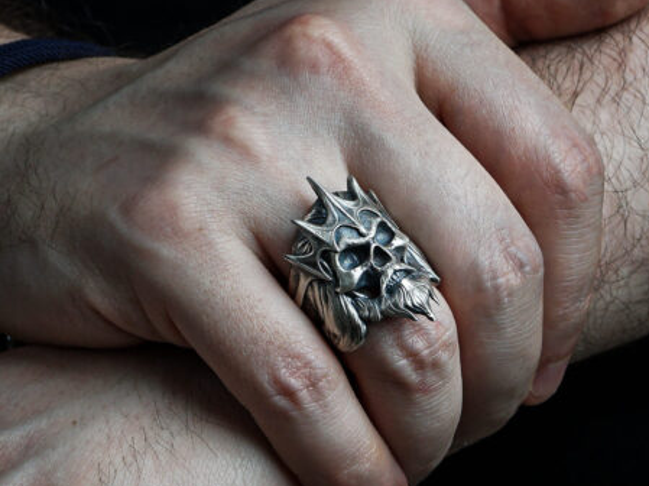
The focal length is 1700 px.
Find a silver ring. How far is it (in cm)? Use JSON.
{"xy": [356, 266], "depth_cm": 33.3}
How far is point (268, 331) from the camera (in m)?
0.33
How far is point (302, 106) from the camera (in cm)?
34.9
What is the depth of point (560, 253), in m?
0.35
